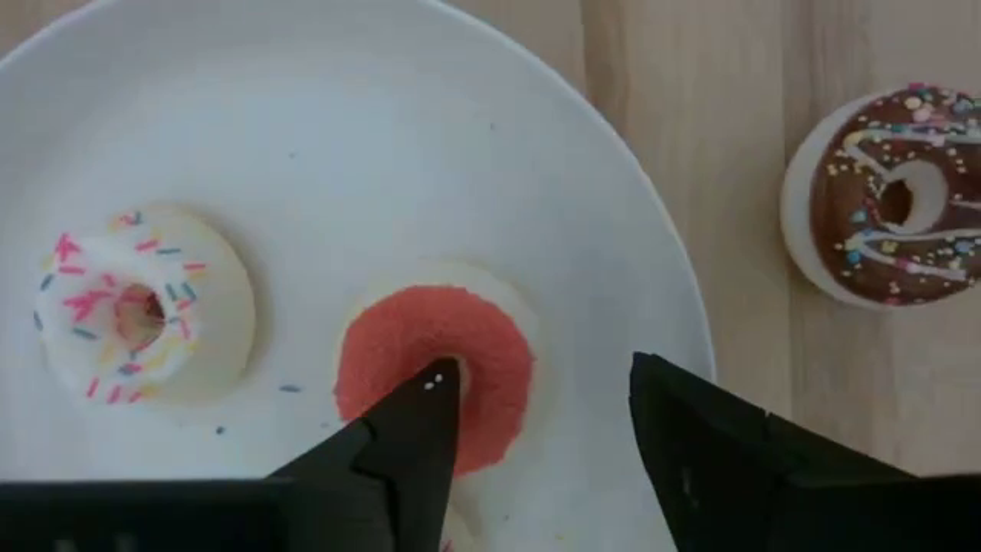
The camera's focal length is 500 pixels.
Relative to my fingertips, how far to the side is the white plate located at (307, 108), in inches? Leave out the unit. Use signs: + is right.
-2.2

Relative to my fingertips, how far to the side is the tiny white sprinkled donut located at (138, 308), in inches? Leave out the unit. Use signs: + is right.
-3.7

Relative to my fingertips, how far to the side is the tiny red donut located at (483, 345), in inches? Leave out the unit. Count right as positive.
-0.5

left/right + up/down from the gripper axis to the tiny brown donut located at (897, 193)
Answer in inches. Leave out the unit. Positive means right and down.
[3.2, -1.4]

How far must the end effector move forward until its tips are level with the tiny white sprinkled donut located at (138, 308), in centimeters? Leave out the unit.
1.0

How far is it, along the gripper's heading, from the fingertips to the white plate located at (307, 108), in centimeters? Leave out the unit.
2.8

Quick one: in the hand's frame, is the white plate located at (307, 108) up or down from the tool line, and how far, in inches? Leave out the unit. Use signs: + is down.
-2.1

